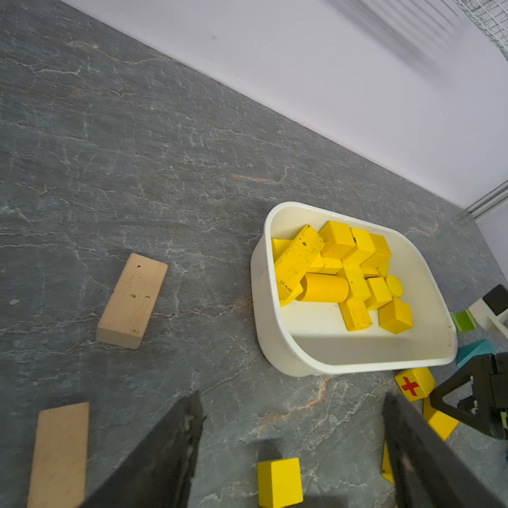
[INFO] gripper tip distance to the white tub near (326, 352): 221 mm
[INFO] gripper tip distance to the small yellow cube near (379, 291): 286 mm
[INFO] gripper tip distance to the yellow block near (396, 313): 292 mm
